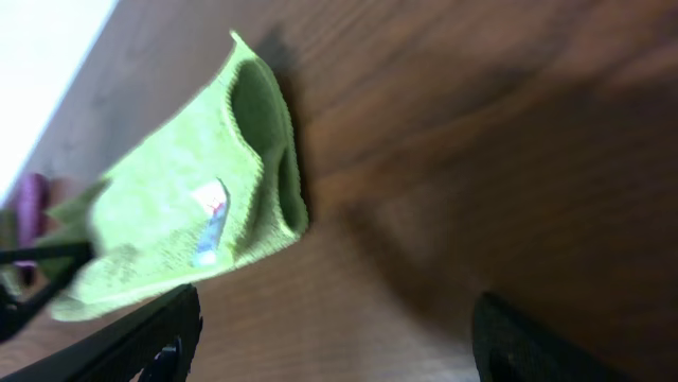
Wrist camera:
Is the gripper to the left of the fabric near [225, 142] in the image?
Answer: no
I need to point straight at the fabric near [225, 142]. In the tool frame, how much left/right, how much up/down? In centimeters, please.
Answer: Move 5.0 centimeters left and 2.6 centimeters up.
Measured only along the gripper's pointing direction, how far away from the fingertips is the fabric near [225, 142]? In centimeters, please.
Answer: Close to 7.7 centimeters.
